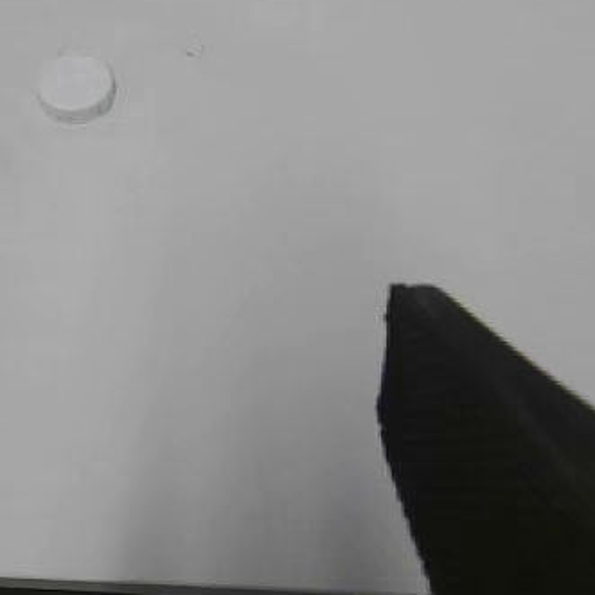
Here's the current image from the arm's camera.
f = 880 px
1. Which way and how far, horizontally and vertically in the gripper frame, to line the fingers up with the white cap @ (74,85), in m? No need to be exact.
left by 0.04 meters, down by 0.08 meters
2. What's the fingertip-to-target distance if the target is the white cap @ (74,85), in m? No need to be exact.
0.35 meters
